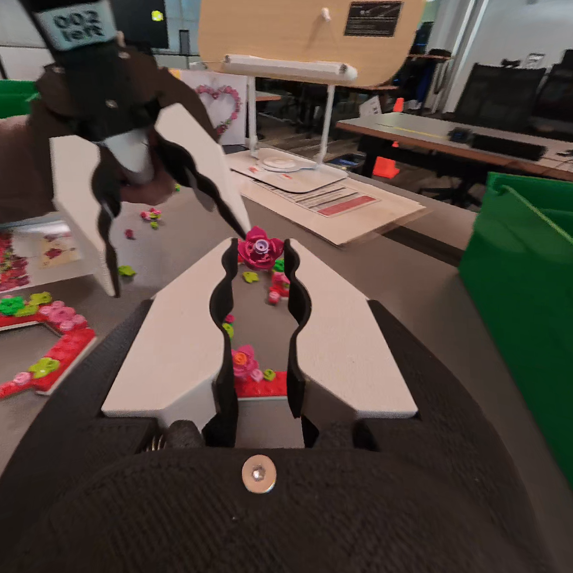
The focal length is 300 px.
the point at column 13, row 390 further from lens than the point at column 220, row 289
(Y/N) Y
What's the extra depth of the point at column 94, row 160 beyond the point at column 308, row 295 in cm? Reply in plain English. It's 6.1 cm deeper.
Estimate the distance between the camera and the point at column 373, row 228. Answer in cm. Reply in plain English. The camera is 39.5 cm from the point at column 373, row 228.
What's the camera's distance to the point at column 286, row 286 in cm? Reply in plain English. I'd say 26.3 cm.
